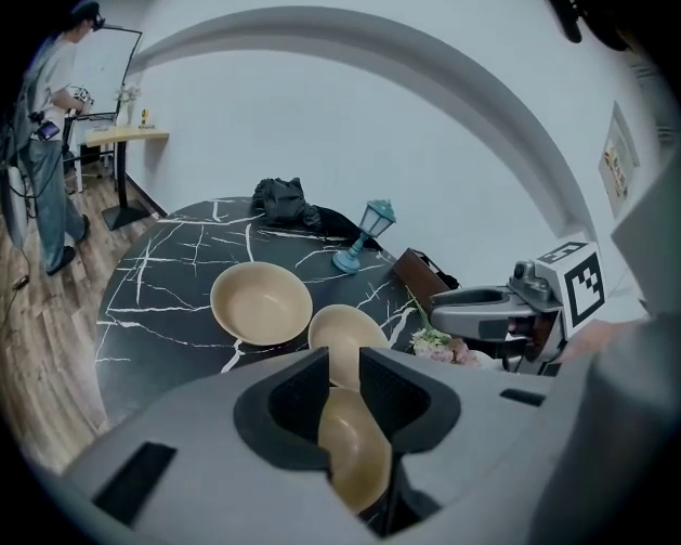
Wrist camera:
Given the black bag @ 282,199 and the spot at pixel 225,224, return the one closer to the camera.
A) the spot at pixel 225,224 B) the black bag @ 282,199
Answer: A
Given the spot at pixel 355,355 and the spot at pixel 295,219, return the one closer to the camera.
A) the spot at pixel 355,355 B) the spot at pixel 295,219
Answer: A
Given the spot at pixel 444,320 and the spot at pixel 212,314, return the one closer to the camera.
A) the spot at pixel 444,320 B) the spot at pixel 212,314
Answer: A
